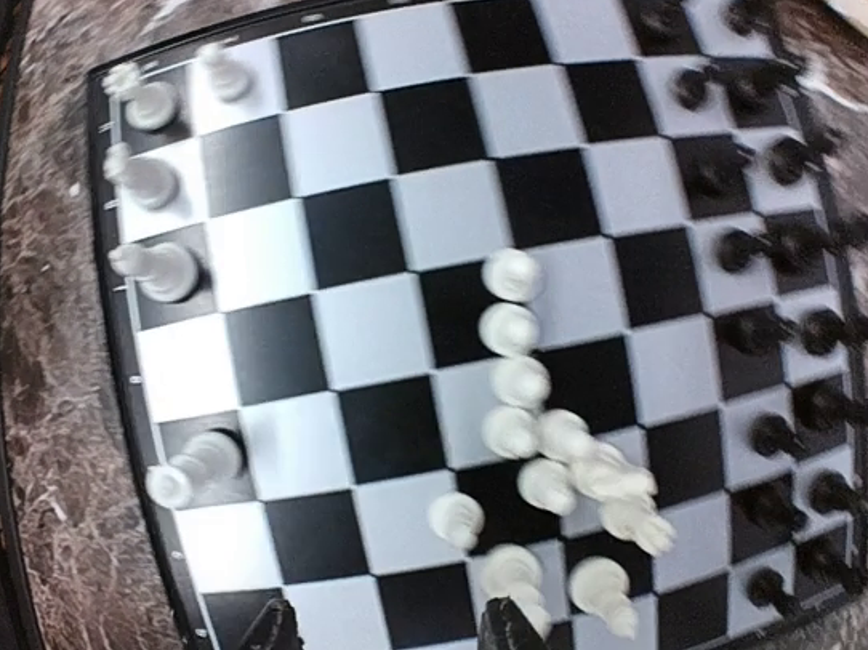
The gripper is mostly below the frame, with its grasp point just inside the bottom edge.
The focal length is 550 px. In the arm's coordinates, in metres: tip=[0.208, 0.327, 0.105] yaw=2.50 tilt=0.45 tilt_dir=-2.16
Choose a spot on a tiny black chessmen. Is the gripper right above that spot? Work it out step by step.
Tiny black chessmen: pixel (764, 333)
Going straight down, the gripper lands at: (398, 510)
Error right in the image: about 0.123 m
Error up in the image: about 0.057 m
Image right, in the arm's axes = (cos(yaw), sin(yaw)) = (cos(2.50), sin(2.50)) = (-0.801, 0.598)
Image up, in the arm's axes = (-sin(yaw), cos(yaw)) = (-0.598, -0.801)
Move = error right * image right + error up * image up = 0.123 * (-0.801, 0.598) + 0.057 * (-0.598, -0.801) = (-0.133, 0.028) m
Goal = tip + move = (0.208, 0.327) + (-0.133, 0.028) = (0.075, 0.355) m
Length of the move = sqrt((-0.133)^2 + 0.028^2) = 0.136 m
Lined up (within 0.02 m)? 0.136 >= 0.02, so no
